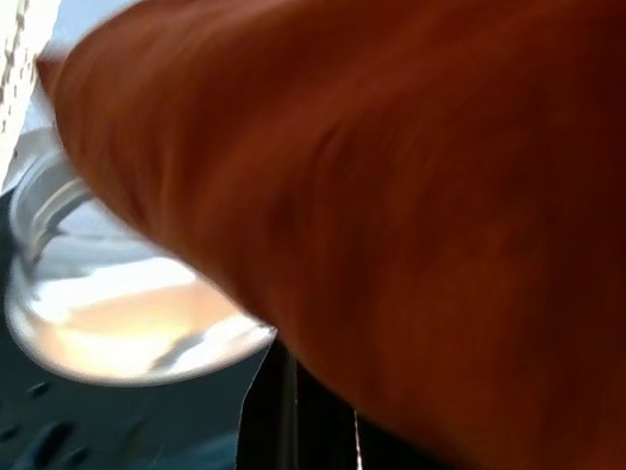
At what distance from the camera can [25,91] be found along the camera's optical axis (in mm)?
284

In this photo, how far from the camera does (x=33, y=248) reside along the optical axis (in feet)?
1.073

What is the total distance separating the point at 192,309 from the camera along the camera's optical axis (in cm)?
33.7

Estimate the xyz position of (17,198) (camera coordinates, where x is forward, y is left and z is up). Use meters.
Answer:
(0.337, 0.221, 0.028)

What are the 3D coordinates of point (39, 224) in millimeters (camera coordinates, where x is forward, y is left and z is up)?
(331, 200, 8)

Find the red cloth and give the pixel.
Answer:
(419,202)

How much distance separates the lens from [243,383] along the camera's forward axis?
0.985 feet

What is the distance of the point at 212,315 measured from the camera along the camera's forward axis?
33.5 centimetres

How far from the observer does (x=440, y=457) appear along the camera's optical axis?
0.067 m

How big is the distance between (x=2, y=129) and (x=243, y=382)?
0.219 metres

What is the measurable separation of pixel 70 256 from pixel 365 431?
1.055 feet

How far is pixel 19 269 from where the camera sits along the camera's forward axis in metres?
0.329

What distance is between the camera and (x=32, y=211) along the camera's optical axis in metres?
0.334
